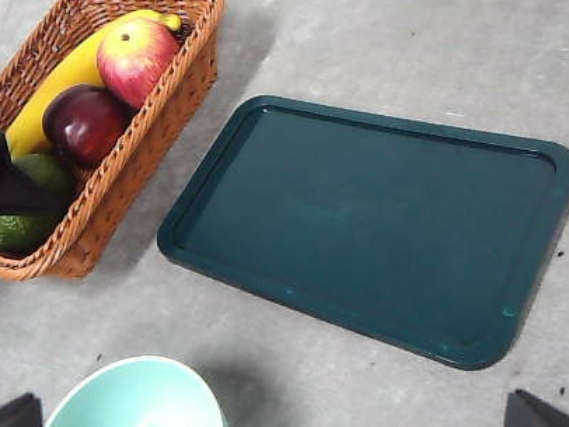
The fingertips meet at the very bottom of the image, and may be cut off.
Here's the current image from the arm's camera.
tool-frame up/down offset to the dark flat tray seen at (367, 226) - 6.1 cm down
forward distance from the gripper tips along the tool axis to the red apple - 41.8 cm
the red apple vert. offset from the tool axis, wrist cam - 3.9 cm up
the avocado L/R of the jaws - Left
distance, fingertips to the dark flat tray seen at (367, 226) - 31.5 cm
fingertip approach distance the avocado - 34.5 cm
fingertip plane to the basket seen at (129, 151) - 35.3 cm
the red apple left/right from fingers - 10.6 cm to the left
